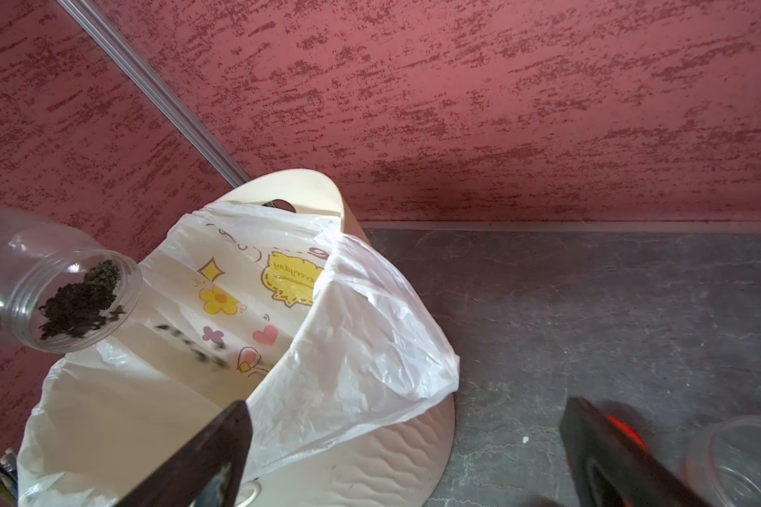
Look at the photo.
What's the approach-axis offset to the white bag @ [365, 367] from the fingertips? That'd be 7.4 cm.
Need the left-right offset of the white bag wrt the fingertips. Maybe 2.3 cm to the left.
